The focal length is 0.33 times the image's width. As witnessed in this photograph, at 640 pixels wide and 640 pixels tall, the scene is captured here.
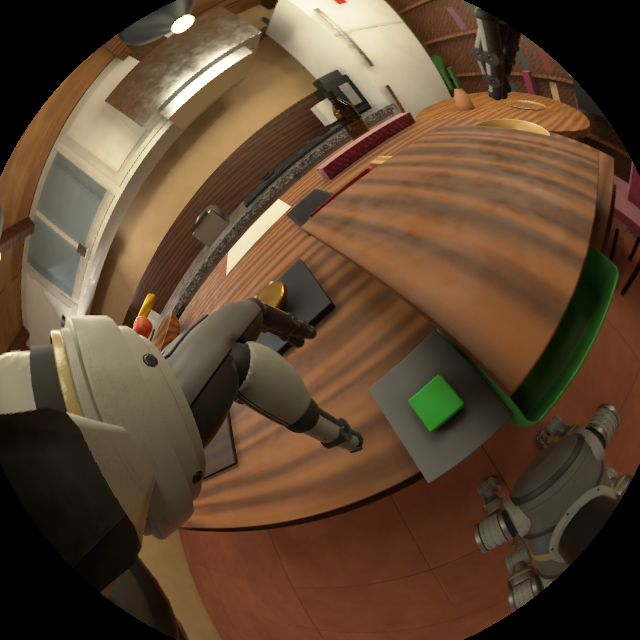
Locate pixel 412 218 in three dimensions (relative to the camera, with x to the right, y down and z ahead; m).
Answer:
(0.090, -0.099, 0.176)

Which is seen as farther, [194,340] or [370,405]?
[370,405]

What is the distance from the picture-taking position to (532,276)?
3.29 inches

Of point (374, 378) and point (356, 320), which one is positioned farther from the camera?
point (356, 320)

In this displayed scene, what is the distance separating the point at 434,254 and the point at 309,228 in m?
0.20

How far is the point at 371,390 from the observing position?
0.17 m

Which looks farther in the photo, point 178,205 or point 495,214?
point 178,205

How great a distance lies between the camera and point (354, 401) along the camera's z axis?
0.22 meters

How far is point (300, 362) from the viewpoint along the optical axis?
0.29 meters

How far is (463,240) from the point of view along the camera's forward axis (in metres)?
0.13

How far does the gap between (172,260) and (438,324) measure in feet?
8.74

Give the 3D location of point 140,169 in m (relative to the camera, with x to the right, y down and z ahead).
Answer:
(-1.407, -1.180, 0.915)

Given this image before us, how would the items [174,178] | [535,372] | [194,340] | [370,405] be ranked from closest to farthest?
1. [194,340]
2. [535,372]
3. [370,405]
4. [174,178]

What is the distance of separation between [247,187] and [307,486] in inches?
94.37

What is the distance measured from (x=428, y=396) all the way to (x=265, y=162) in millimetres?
2402

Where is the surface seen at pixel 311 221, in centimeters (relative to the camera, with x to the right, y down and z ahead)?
(-1.3, -15.4, 30.7)

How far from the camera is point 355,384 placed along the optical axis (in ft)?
0.74

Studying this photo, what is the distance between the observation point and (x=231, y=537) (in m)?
1.05

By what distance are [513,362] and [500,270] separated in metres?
0.06

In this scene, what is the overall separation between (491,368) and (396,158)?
1.200ft

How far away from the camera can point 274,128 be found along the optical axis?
4.893 feet

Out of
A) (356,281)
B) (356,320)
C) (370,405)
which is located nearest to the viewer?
(370,405)

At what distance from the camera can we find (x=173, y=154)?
133.0 centimetres
